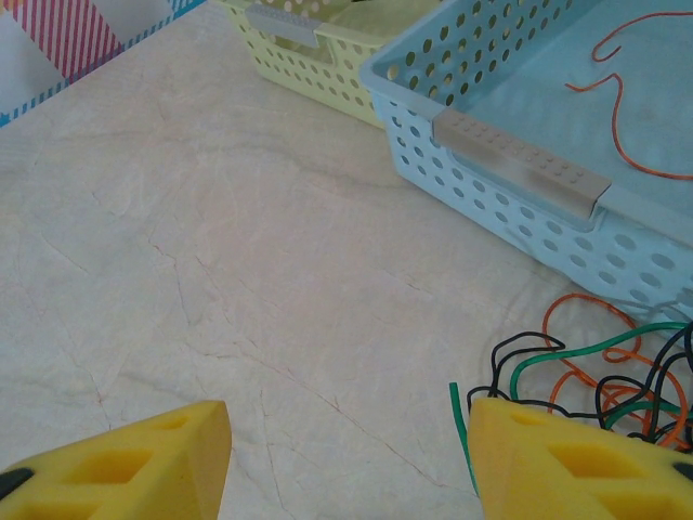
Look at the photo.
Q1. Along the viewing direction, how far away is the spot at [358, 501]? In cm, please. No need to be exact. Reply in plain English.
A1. Along the camera's viewing axis, the spot at [358, 501] is 19 cm out.

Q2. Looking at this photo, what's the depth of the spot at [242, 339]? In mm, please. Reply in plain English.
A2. The spot at [242, 339] has a depth from the camera of 254 mm.

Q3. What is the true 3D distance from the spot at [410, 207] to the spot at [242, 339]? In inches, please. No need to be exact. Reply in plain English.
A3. The Euclidean distance from the spot at [410, 207] to the spot at [242, 339] measures 5 in.

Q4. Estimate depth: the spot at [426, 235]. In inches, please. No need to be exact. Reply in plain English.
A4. The range from the camera to the spot at [426, 235] is 10 in.

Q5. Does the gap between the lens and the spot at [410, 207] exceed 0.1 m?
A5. yes

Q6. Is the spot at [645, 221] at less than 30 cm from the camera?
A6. yes

